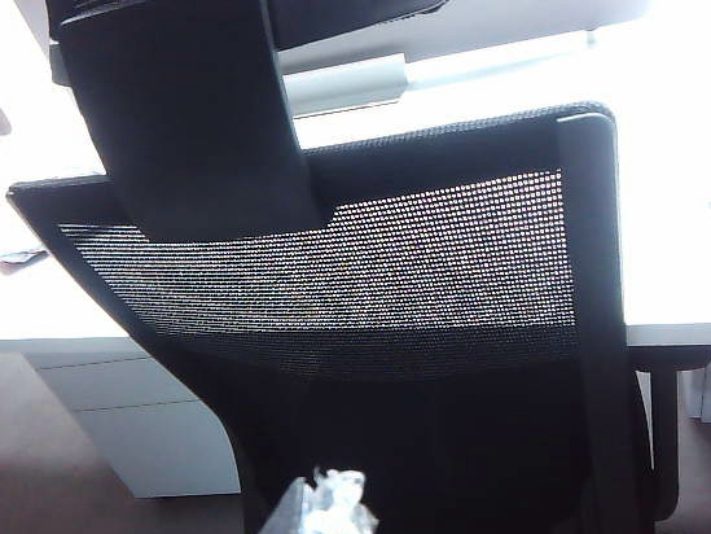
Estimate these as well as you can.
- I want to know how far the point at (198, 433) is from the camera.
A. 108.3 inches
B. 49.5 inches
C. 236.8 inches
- B
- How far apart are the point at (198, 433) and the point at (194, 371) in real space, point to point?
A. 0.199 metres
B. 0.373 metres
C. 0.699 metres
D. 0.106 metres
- C
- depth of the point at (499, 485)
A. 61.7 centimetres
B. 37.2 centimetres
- A
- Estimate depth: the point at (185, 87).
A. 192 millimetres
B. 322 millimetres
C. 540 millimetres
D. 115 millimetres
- B
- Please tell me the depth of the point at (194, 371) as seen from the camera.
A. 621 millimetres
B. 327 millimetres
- A
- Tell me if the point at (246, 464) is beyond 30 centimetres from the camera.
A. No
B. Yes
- B
